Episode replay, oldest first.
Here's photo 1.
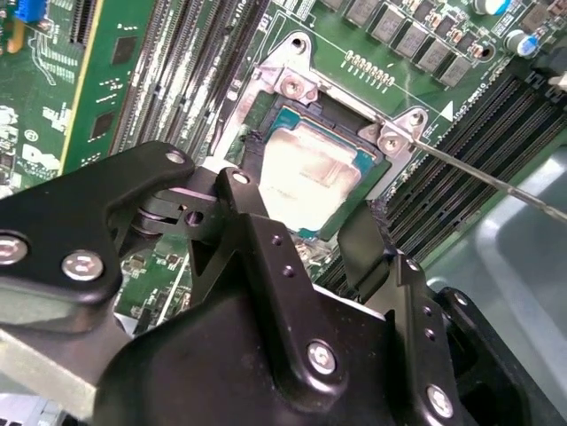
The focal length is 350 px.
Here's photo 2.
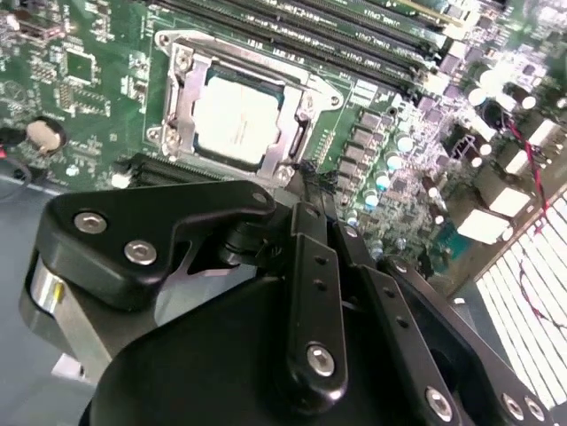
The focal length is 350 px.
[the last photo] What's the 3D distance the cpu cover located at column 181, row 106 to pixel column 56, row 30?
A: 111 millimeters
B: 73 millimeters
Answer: B
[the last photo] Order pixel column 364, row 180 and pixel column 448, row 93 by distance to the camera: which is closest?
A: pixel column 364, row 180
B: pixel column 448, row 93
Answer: B
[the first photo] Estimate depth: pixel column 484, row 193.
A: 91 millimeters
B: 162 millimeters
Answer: B
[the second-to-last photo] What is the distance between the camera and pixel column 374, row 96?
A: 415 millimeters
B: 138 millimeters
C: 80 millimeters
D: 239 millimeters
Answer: B
